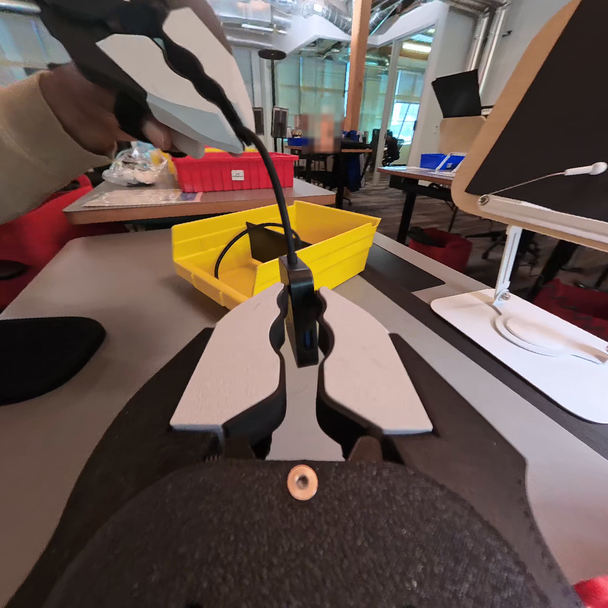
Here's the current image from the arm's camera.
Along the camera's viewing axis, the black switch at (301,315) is 5.3 in out.
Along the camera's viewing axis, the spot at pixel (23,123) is 8.5 in out.
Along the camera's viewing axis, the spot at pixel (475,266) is 88.7 in out.
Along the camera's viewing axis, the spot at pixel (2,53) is 159.4 in out.
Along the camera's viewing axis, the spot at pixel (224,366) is 3.1 in out.
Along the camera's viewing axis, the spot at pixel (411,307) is 15.9 in out.
